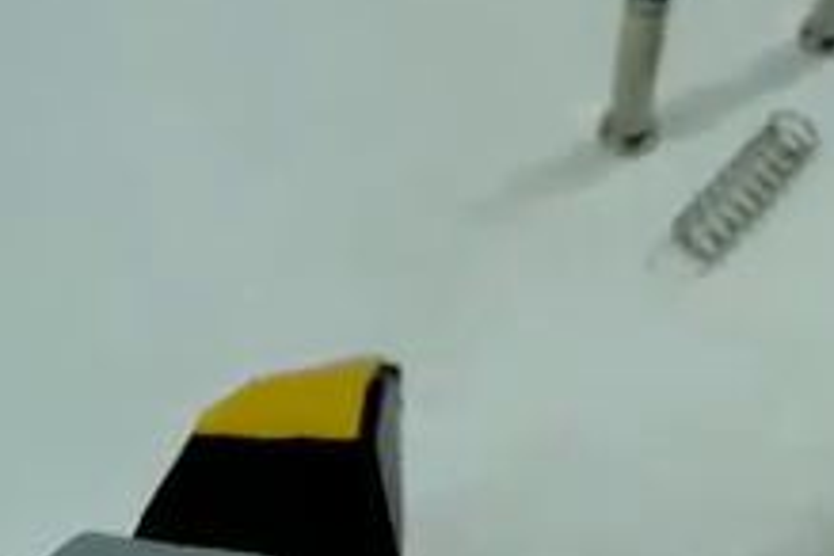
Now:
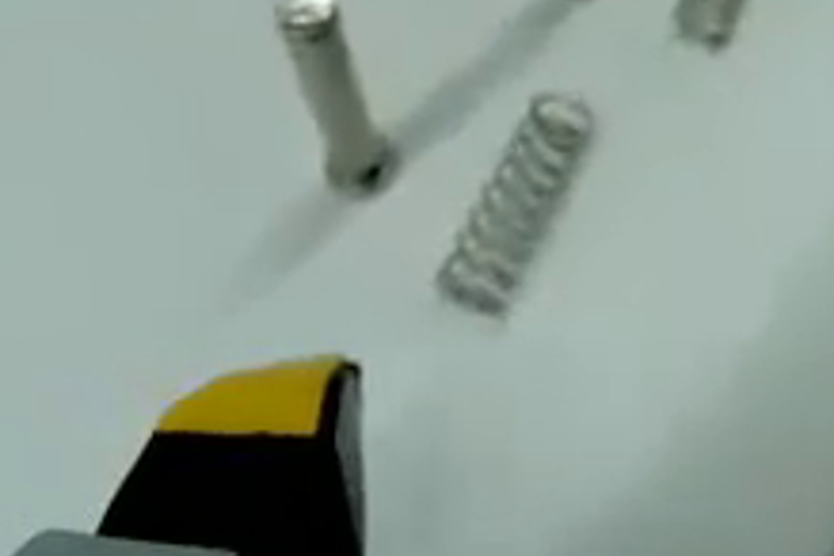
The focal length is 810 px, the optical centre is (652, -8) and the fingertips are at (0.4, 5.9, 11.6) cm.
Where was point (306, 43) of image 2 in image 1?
[640, 13]
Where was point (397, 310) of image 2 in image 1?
[626, 256]
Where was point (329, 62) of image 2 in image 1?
[649, 35]
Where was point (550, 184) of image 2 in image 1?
[773, 182]
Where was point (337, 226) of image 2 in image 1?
[597, 175]
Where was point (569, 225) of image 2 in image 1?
[778, 215]
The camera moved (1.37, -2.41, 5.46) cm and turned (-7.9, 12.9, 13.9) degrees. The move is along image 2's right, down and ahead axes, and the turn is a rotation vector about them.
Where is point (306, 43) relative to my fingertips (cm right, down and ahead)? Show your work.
Match in image 1: (640, 13)
Lens distortion: too large to triangulate
Depth: about 13.3 cm
Right of the camera: about -6.1 cm
Down from the camera: about 0.9 cm
Offset = (right, down, depth) - fingertips = (-6.1, 0.9, 13.3) - (0.4, 5.9, 11.6) = (-6.5, -5.0, 1.7) cm
Between the fingers? no
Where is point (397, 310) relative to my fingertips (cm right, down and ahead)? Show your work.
Match in image 1: (626, 256)
Lens distortion: too large to triangulate
Depth: about 15.4 cm
Right of the camera: about -5.3 cm
Down from the camera: about 6.6 cm
Offset = (right, down, depth) - fingertips = (-5.3, 6.6, 15.4) - (0.4, 5.9, 11.6) = (-5.7, 0.7, 3.8) cm
Between the fingers? no
